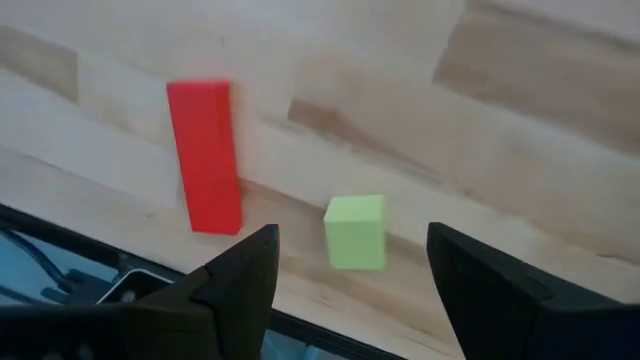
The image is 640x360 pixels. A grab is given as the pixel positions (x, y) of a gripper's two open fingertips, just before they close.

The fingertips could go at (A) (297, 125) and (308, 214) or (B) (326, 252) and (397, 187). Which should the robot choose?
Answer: B

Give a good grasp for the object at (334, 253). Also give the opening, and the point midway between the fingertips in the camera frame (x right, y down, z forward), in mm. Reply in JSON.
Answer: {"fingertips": [[315, 223], [403, 221]], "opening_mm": 51, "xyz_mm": [19, 24, 188]}

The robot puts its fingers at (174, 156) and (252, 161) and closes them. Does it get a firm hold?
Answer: Yes

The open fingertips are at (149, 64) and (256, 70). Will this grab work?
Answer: No

